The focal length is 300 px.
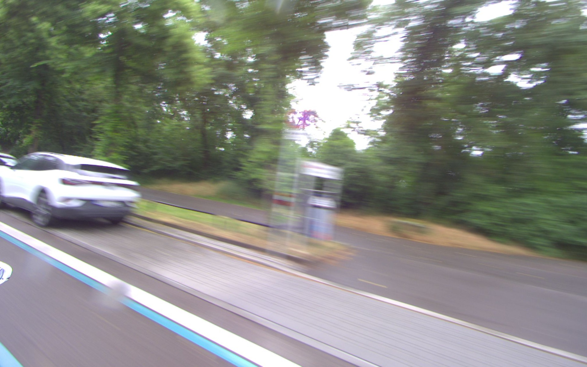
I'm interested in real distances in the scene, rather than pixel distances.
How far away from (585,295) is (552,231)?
19.1 ft

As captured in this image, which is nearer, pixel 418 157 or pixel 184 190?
pixel 418 157

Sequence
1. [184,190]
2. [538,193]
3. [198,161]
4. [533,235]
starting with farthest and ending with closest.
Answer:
[198,161], [184,190], [538,193], [533,235]

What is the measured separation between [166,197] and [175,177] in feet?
18.3

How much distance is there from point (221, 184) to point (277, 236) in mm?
10079

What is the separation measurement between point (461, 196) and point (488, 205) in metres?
0.92

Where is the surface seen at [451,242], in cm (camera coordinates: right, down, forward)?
(524, 163, 1010)

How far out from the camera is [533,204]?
10280mm

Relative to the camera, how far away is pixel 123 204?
7.31 metres

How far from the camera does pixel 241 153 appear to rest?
63.3 ft

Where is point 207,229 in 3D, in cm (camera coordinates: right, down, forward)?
(-225, 94, 778)

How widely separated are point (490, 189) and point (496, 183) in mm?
974

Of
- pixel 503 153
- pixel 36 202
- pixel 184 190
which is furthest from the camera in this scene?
pixel 184 190

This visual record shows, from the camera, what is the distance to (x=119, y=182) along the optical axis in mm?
7191

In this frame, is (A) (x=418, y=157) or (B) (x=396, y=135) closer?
(A) (x=418, y=157)

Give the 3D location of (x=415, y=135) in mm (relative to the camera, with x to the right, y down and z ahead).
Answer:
(5155, -2302, 12922)

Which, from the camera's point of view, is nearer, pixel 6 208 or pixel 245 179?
pixel 6 208

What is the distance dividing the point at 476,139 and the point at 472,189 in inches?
67.5

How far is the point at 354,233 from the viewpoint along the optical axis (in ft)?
34.2

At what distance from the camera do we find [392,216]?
13.0m

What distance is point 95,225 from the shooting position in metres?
7.64

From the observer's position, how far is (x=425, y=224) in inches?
417

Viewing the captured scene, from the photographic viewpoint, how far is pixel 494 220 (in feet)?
36.3
